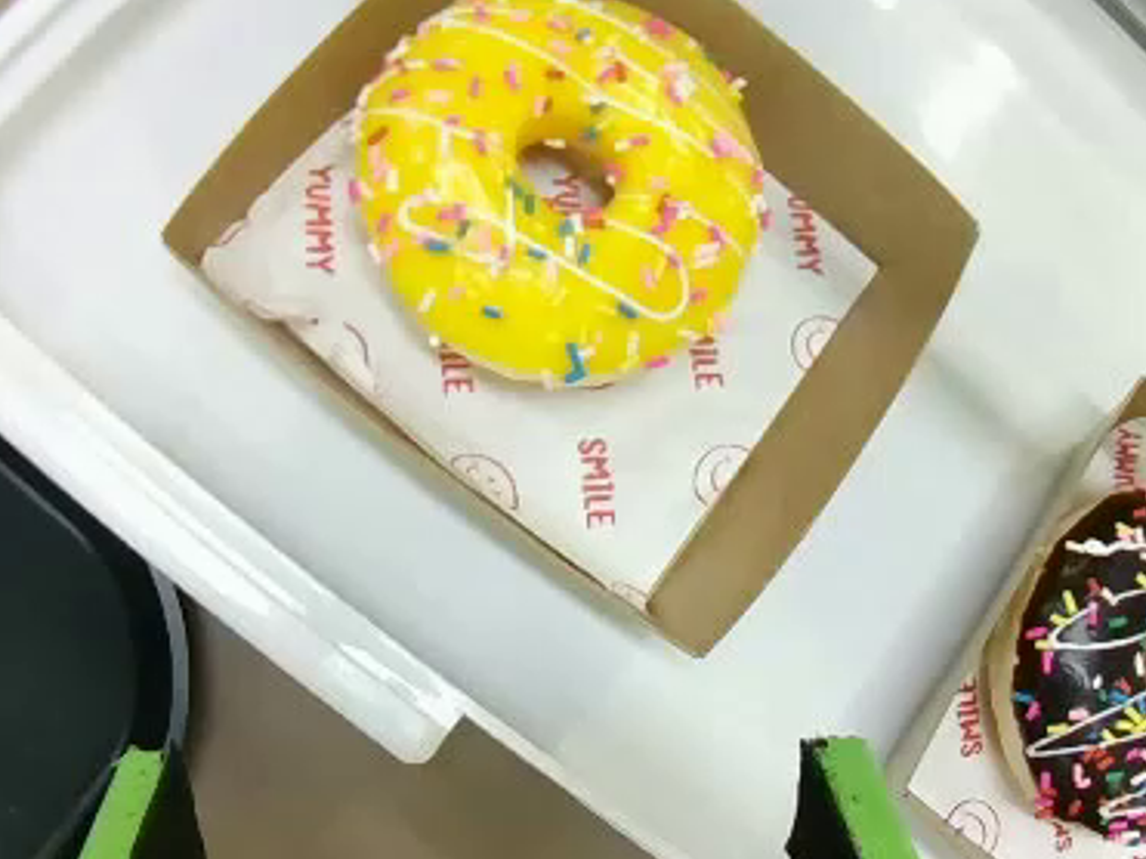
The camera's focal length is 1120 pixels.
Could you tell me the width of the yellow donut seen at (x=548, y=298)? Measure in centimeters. 9.0
